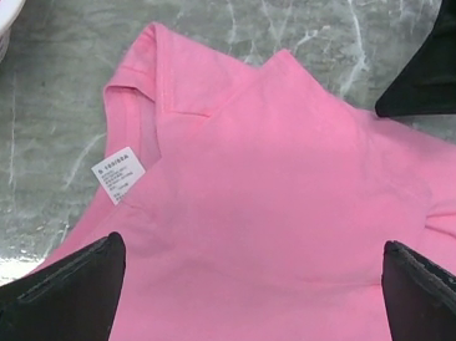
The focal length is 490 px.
Would the gripper still be short of the white label after advancing 250 millimetres in the direction it points? Answer yes or no.
=> No.
How far ahead along the tool axis is the pink cloth at <266, 207> from the TCP? In millimetres, please. Roughly is fine. Spell it out.
=> One hundred forty-nine millimetres.
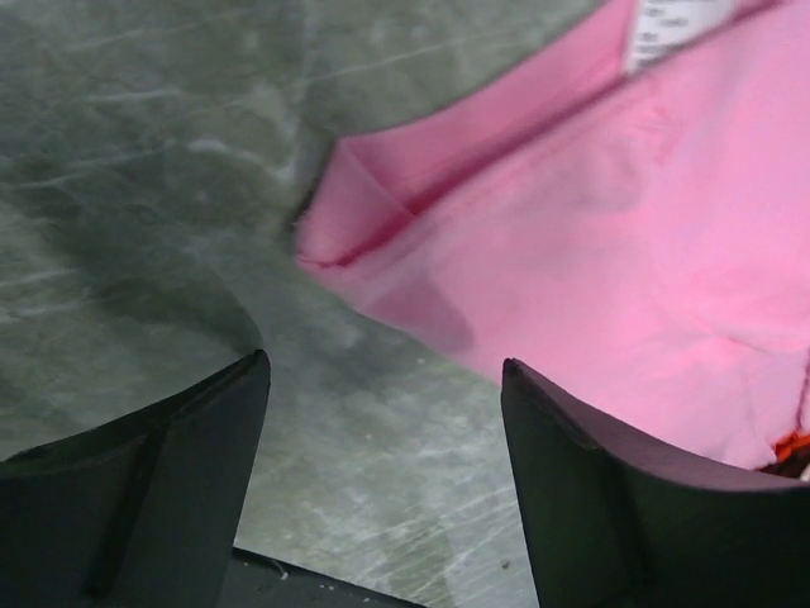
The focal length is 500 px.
Would the gripper still be short of the white tag after advancing 30 millimetres in the direction it points? Answer yes or no.
=> Yes.
How far ahead along the tool axis is the pink cloth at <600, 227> from the TCP? In millimetres, please. Roughly is fine. Spell it out.
=> Forty-four millimetres.
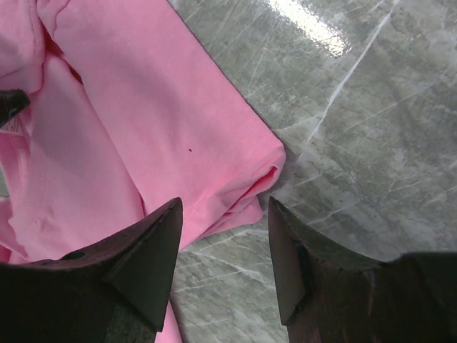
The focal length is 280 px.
Would the gripper still be short of the pink cloth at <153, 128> after advancing 33 millimetres in the direction it points? Answer yes or no.
=> Yes.
